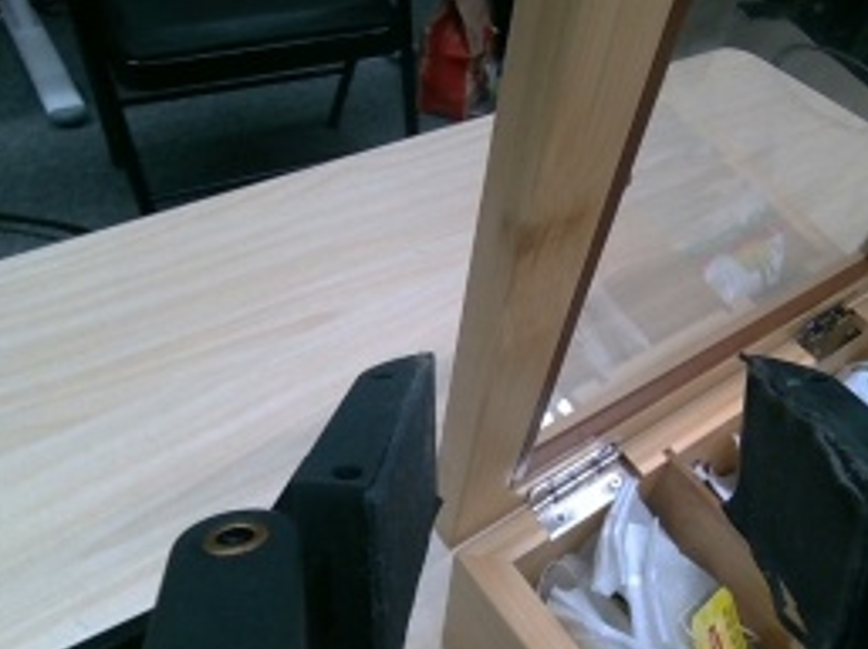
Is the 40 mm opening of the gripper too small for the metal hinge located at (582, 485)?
Nope
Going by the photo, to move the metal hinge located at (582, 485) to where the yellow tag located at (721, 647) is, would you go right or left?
right
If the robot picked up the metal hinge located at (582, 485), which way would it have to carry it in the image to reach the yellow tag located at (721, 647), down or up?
down
